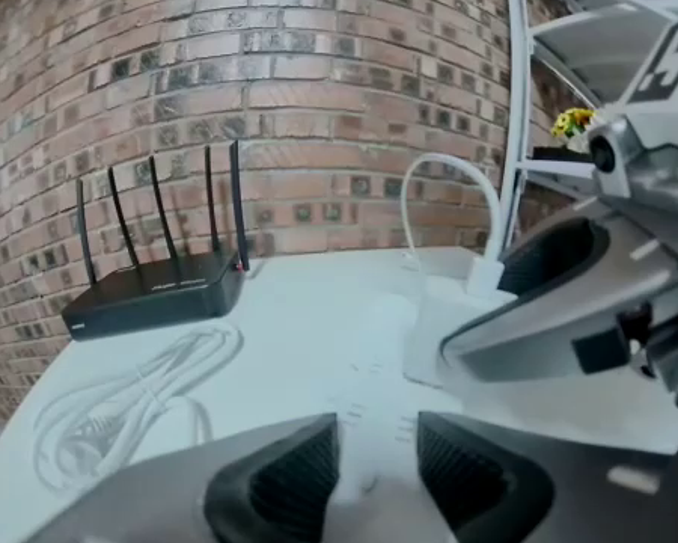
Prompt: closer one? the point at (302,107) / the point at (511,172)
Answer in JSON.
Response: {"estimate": "point at (302,107)"}

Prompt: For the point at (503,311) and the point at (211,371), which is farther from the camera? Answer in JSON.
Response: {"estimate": "point at (211,371)"}

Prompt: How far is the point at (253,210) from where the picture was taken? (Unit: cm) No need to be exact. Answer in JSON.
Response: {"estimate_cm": 46}

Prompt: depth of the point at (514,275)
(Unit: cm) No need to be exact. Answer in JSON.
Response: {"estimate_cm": 12}

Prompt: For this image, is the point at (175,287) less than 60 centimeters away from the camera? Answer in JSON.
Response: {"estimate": true}

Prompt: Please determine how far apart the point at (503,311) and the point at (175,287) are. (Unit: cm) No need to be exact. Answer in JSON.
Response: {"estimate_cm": 31}

